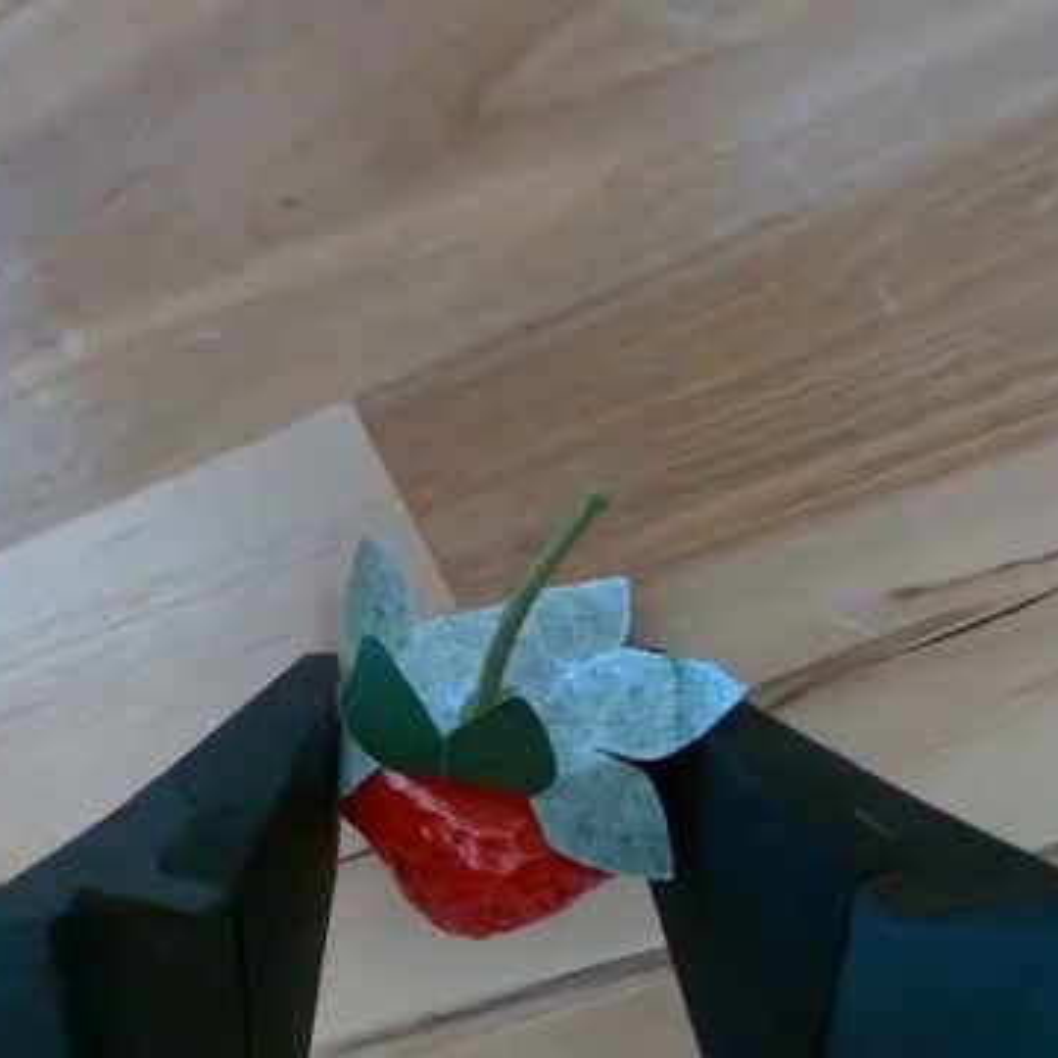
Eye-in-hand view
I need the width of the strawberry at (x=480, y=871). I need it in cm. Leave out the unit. 2.1
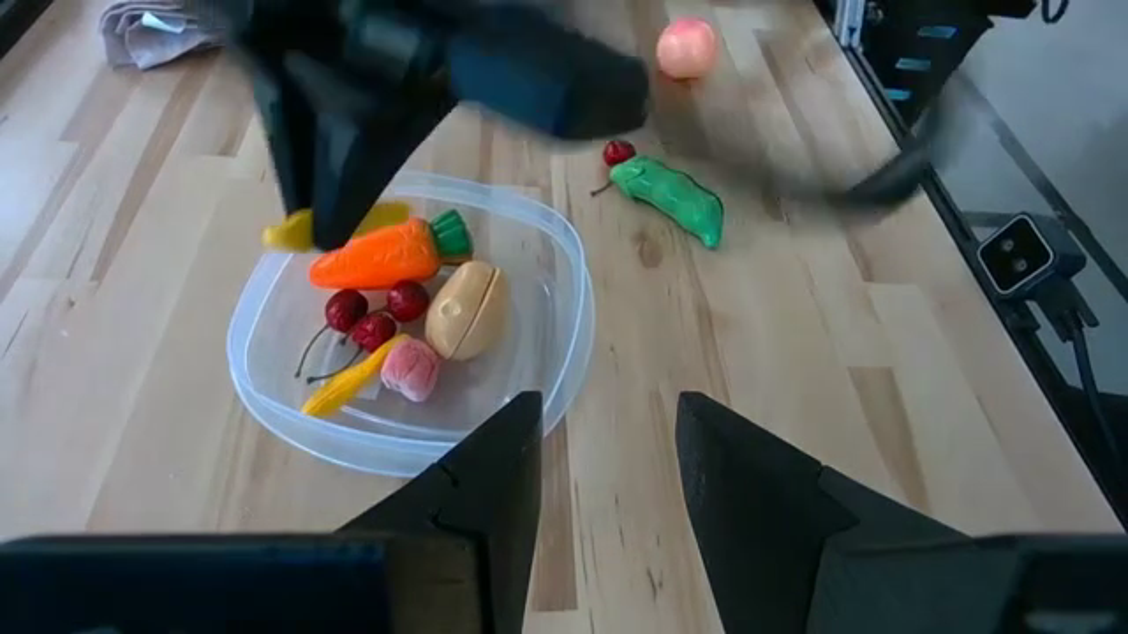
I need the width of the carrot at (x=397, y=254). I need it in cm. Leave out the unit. 3.1
